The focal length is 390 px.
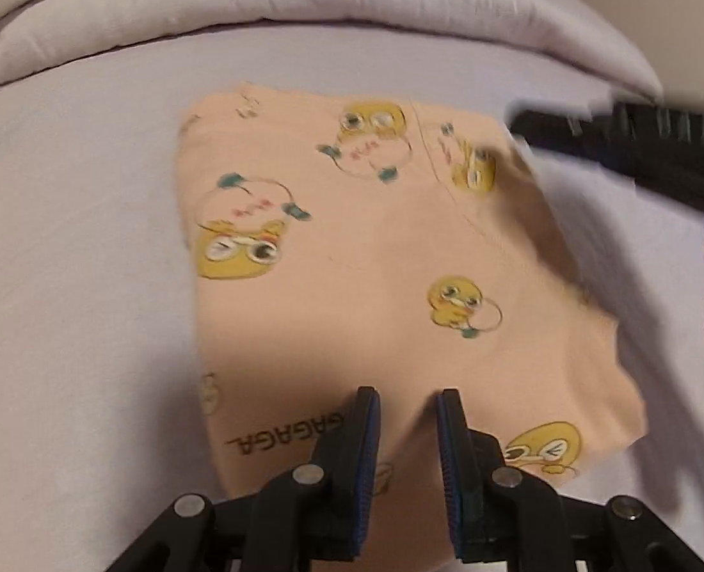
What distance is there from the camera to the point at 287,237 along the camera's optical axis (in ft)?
0.55

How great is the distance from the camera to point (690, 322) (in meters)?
0.21

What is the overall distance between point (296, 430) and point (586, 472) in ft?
0.43

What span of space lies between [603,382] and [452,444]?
124 mm

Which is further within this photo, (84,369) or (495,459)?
(84,369)

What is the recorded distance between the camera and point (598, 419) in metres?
0.16

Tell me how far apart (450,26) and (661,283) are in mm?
363

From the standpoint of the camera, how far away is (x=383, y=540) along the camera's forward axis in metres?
0.11

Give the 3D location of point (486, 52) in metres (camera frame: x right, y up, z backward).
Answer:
(0.149, 0.282, -0.391)

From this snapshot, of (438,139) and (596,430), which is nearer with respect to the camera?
(596,430)

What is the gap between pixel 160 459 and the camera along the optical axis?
118 mm

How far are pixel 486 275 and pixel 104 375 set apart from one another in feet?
0.59

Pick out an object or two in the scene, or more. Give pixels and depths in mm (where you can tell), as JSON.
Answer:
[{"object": "rolled lilac duvet", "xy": [259, 6], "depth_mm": 304}, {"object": "lilac bed sheet", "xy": [41, 293]}, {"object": "small peach garment", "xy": [387, 281], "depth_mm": 173}]

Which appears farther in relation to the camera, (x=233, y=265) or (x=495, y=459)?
(x=233, y=265)

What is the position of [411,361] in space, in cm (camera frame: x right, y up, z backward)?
(2.3, -3.0, -15.3)

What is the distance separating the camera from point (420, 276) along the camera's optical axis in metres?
0.18

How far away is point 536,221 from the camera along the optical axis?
213mm

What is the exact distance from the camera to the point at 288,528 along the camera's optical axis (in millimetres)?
64
